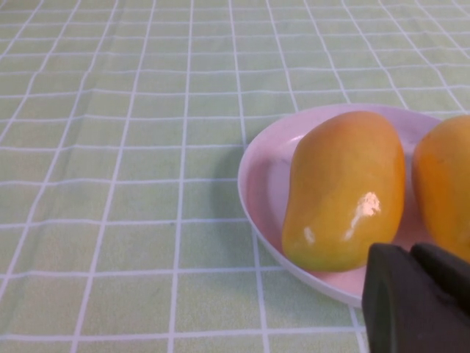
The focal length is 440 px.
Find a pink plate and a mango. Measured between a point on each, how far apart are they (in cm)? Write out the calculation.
Pink plate: pixel (265, 165), depth: about 32.8 cm
Mango: pixel (346, 198), depth: about 23.0 cm
Offset across the image: about 4.1 cm
Depth offset = 32.8 - 23.0 = 9.8 cm
Straight-line distance = sqrt(offset across the image^2 + depth offset^2) = sqrt(4.1^2 + 9.8^2) = 10.6 cm
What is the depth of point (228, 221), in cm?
29.5
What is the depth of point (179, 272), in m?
0.26
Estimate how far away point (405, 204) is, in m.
0.30
